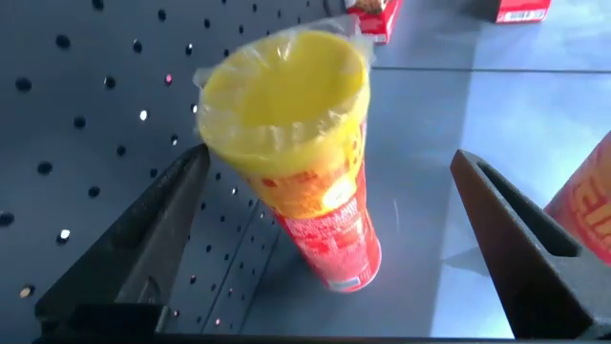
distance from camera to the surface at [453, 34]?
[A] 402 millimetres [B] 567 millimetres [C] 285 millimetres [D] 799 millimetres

A

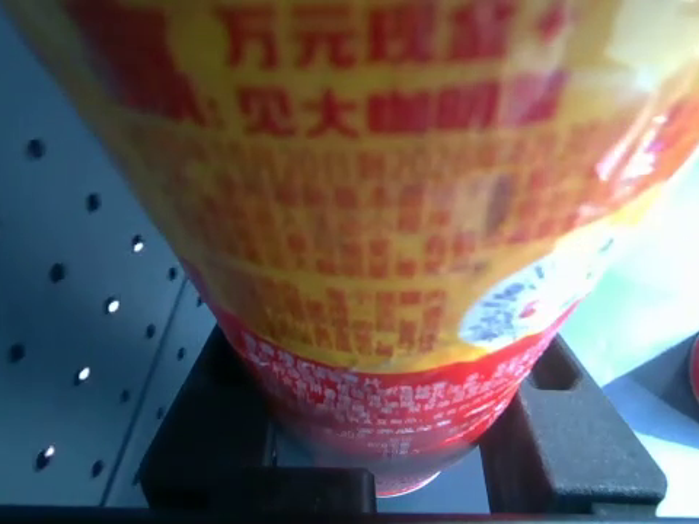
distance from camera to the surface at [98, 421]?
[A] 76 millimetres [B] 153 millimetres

B

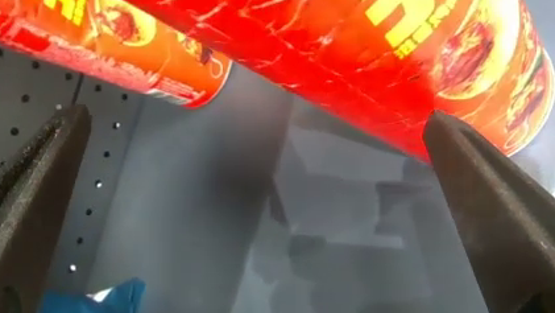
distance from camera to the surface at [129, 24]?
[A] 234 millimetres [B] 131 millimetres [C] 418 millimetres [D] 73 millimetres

A

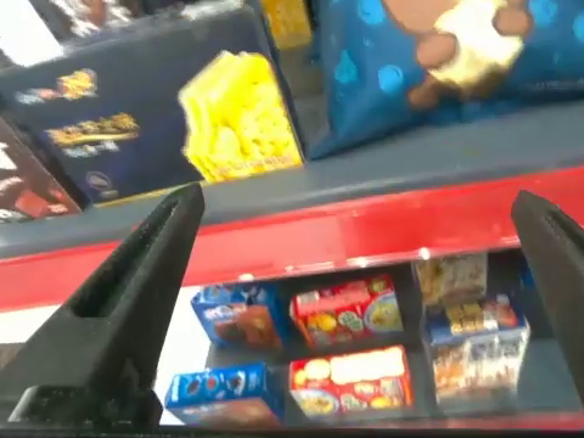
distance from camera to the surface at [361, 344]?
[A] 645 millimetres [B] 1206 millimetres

A

